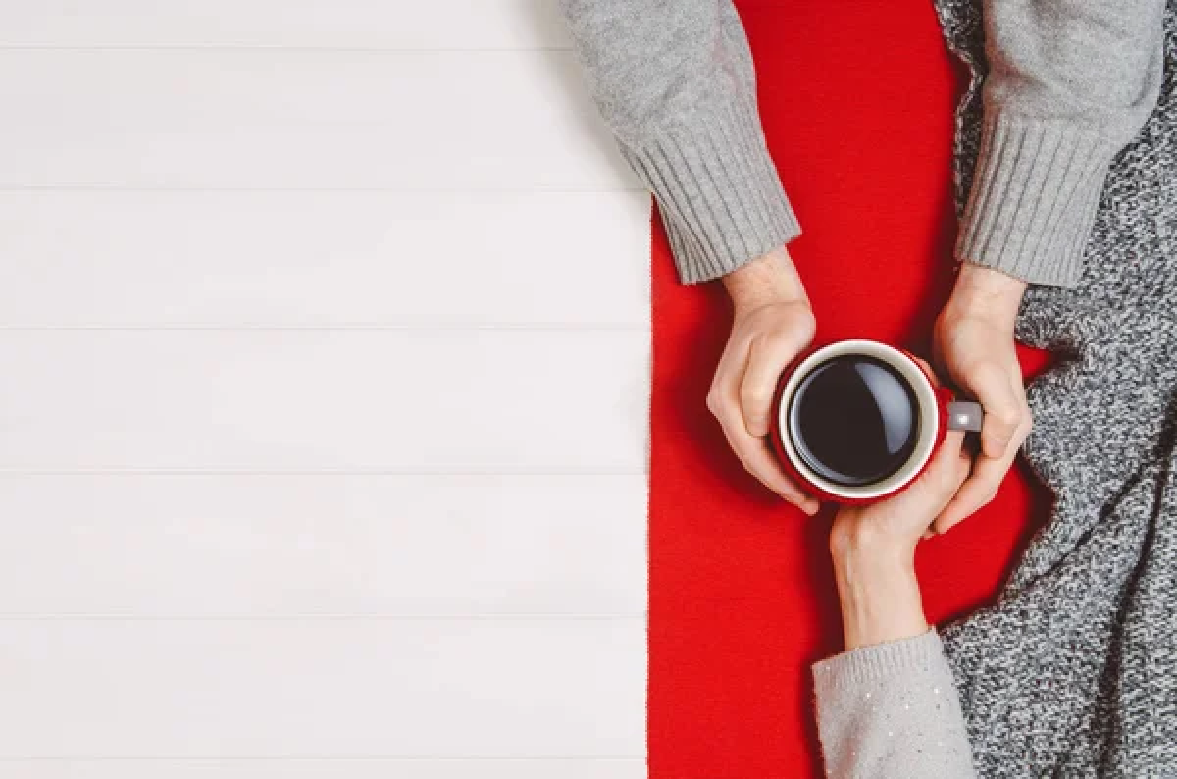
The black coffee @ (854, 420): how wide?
7.9 cm.
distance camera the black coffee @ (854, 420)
111.5 cm.
